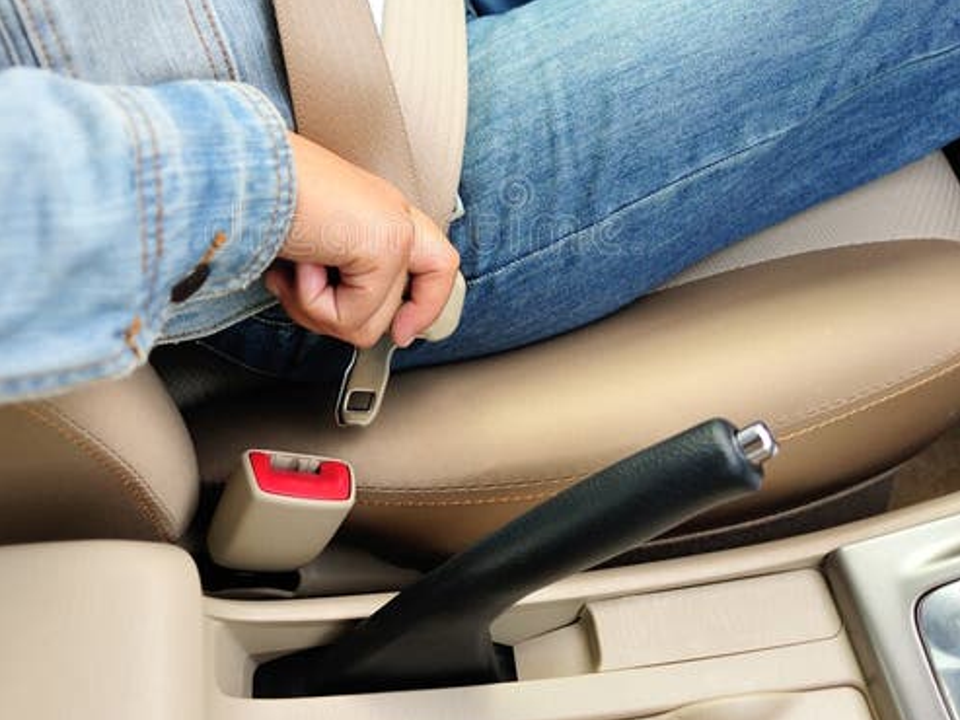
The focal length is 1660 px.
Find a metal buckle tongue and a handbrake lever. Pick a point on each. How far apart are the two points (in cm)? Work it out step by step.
Metal buckle tongue: pixel (378, 364), depth ≈ 72.9 cm
Handbrake lever: pixel (522, 565), depth ≈ 67.2 cm
Gap in the image plane ≈ 9.7 cm
Depth gap = 72.9 - 67.2 = 5.7 cm
Straight-line distance = sqrt(gap in the image plane^2 + depth gap^2) = sqrt(9.7^2 + 5.7^2) = 11.3 cm
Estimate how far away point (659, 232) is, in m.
0.771
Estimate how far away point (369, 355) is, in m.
0.725
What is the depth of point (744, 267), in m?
0.804
